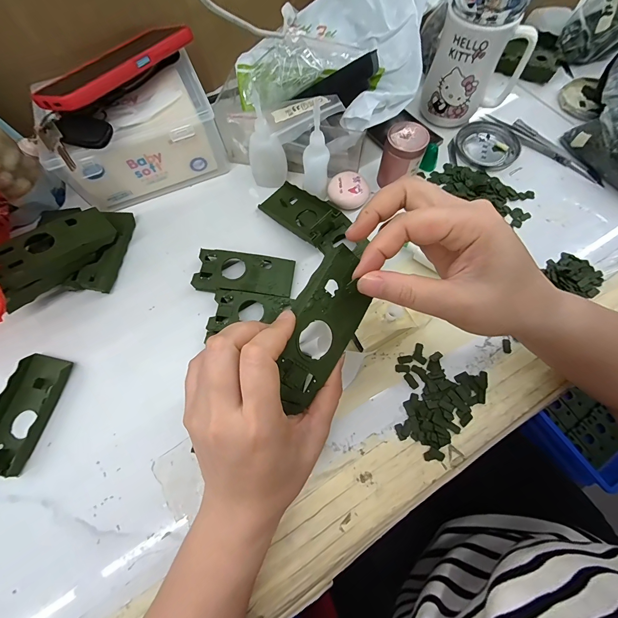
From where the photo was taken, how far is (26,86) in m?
0.340

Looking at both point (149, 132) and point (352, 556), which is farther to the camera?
point (149, 132)

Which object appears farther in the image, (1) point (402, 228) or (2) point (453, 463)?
(2) point (453, 463)

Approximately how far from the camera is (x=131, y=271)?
352 millimetres

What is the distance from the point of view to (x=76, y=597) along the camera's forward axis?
24.4 centimetres

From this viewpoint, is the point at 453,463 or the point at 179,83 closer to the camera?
the point at 453,463

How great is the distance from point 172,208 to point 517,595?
0.485 metres

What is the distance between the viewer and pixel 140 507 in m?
0.267

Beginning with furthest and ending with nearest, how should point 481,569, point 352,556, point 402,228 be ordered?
point 481,569 → point 352,556 → point 402,228

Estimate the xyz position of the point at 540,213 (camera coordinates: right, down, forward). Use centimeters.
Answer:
(27.8, -11.5, 36.5)

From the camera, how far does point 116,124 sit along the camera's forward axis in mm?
322

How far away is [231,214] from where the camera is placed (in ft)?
1.245

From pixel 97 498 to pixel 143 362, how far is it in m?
0.123

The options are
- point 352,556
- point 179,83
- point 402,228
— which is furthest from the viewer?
point 179,83

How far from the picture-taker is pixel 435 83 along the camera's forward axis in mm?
387

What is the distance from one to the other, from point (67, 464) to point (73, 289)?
0.175 m

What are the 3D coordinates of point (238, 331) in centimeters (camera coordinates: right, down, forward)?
(-4.0, 1.3, 17.5)

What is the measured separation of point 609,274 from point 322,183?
0.330 metres

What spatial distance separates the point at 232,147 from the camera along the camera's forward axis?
40.4cm

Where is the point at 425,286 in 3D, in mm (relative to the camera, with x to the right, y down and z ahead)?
(67, -13, 174)

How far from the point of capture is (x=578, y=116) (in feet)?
1.365

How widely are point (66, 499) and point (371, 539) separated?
0.269 m

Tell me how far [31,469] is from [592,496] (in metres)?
1.162
